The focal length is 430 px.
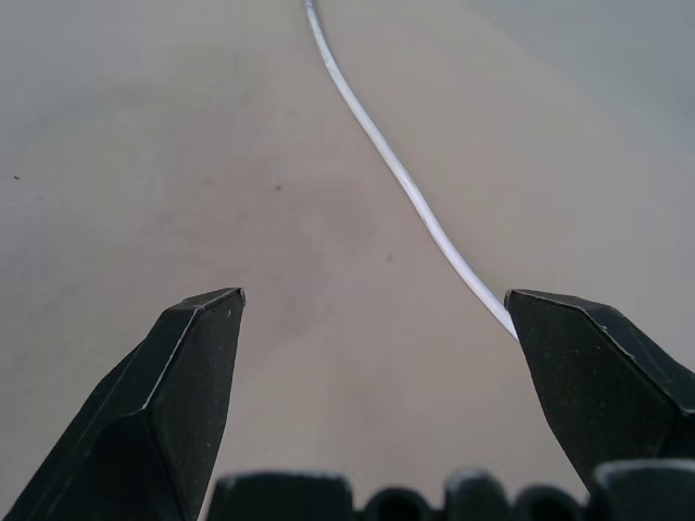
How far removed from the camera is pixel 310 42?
0.28m

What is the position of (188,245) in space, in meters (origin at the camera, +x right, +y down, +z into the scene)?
(-0.075, -0.007, 0.208)

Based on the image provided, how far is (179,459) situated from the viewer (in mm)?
65

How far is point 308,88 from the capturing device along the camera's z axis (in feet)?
0.88

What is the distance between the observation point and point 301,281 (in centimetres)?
20.9

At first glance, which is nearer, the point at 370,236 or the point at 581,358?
the point at 581,358

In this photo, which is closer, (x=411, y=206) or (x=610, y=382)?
(x=610, y=382)

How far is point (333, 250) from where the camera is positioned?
0.724ft

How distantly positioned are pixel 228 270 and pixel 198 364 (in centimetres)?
13.5

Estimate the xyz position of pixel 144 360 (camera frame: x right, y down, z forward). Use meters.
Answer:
(-0.031, 0.016, 0.066)

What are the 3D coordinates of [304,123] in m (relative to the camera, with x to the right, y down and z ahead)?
(-0.022, -0.082, 0.256)

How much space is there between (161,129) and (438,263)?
0.17 meters

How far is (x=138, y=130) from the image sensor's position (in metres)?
0.23

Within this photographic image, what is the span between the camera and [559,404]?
81mm

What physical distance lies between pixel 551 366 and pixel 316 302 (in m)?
0.13

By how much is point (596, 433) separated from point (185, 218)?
0.635 ft

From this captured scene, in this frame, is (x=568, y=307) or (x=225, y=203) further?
(x=225, y=203)

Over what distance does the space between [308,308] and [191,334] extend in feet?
0.43

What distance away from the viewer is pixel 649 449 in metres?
0.06

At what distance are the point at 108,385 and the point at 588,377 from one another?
7.8cm

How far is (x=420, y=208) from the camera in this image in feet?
0.78
